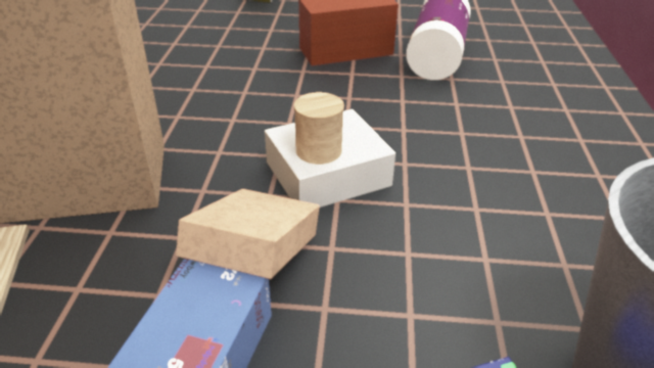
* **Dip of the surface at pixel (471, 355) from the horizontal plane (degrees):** 0
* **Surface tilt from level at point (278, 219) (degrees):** 26
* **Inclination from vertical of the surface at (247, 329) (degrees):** 0
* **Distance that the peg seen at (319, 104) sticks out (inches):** 1.3
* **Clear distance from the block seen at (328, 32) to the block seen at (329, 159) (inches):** 4.7
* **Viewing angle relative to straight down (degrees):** 52
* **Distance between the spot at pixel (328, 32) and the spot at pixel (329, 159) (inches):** 7.2
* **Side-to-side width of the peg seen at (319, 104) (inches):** 1.1
